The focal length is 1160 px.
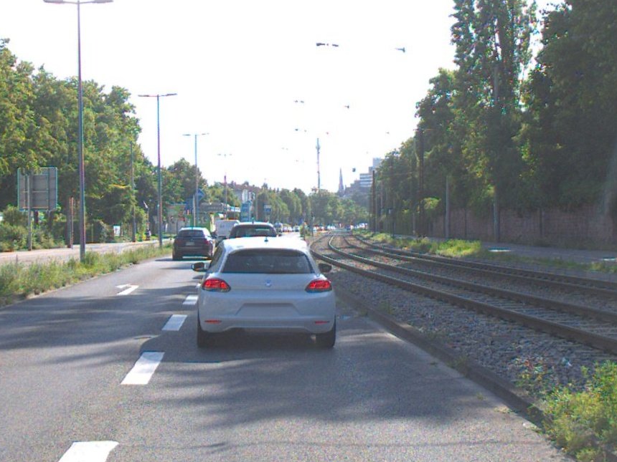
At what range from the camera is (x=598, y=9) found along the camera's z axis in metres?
37.4

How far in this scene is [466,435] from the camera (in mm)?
8655

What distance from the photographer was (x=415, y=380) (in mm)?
11771

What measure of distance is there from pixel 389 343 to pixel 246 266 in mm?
2704

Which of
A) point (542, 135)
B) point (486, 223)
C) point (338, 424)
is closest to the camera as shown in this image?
point (338, 424)

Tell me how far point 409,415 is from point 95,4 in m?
31.2

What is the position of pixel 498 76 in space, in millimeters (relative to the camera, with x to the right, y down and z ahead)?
(12036, -9300, 73201)

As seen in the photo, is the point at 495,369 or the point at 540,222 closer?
the point at 495,369

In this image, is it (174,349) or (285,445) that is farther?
(174,349)

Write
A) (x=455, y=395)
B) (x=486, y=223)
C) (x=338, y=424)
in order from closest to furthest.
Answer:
1. (x=338, y=424)
2. (x=455, y=395)
3. (x=486, y=223)

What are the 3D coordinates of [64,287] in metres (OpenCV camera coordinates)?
(-6.28, 1.38, 29.66)

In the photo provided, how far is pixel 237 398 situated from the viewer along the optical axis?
10.6 meters

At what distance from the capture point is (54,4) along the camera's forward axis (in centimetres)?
3847

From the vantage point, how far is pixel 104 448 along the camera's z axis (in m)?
8.06

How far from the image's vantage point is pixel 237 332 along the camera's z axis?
544 inches

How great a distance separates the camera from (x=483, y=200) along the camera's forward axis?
75.7 m

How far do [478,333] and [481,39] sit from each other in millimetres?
58619

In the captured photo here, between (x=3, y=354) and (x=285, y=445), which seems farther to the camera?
(x=3, y=354)

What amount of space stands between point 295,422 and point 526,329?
7245 mm

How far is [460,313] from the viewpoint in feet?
62.4

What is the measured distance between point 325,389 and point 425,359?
2.79 meters

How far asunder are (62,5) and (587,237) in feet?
80.2

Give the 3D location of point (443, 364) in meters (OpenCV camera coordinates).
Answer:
(1.53, 1.44, 13.12)
